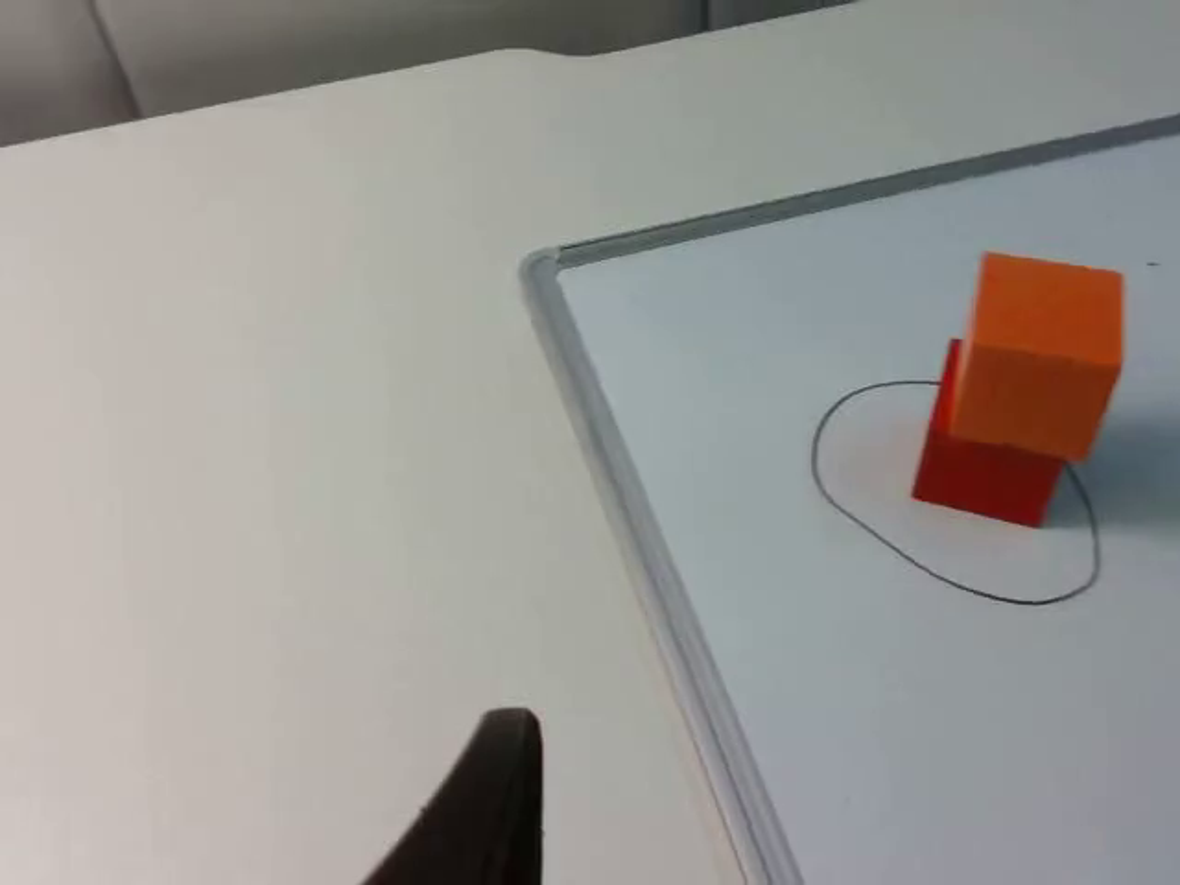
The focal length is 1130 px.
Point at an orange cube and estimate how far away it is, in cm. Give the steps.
Pixel: (1042, 349)
Edge pixels: (1023, 448), (1059, 264)
Span in pixels = √((1059 − 1023)² + (448 − 264)²) = 187 px
Physical span ≈ 6.8 cm
Distance from the camera = focal length × physical span / span in pixels = 1130 × 6.8 / 187 = 41.1 cm
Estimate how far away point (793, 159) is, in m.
0.653
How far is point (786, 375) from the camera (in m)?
0.533
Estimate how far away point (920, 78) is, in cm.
70.2
